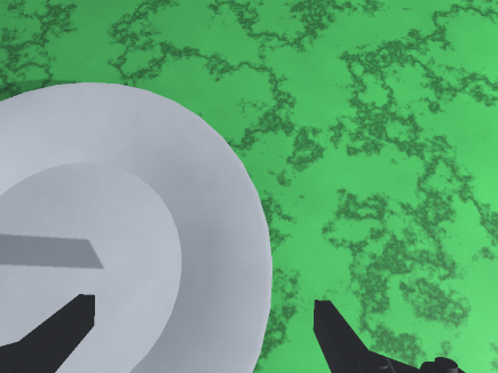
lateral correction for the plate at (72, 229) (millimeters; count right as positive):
-74
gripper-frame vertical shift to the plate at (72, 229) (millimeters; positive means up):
14
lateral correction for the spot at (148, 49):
left
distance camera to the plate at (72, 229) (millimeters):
190
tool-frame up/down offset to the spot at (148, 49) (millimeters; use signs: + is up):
120
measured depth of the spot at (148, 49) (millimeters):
239
